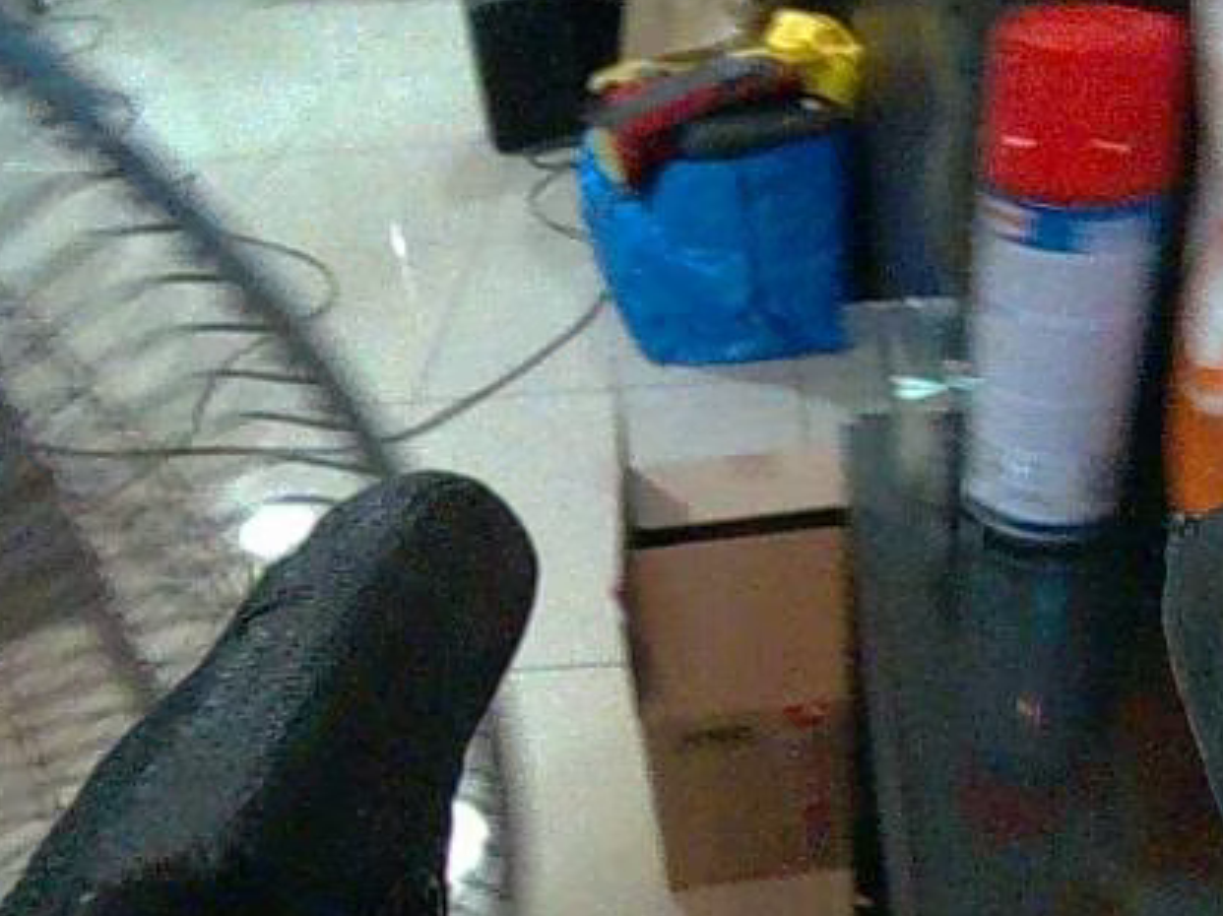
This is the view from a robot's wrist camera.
In this photo, which way must the small cardboard box at (x=740, y=542) travel vertically to reach the red cap at (x=1085, y=84): up or down?

up

To end up at the red cap at (x=1085, y=84), should the small cardboard box at (x=740, y=542) be nudged left or right?

right

Moving the small cardboard box at (x=740, y=542) so it sits at the red cap at (x=1085, y=84): farther from the camera, or closer to the camera?

closer

Assess: is the red cap at (x=1085, y=84) narrow enough for a finger spread of 100 mm?

yep

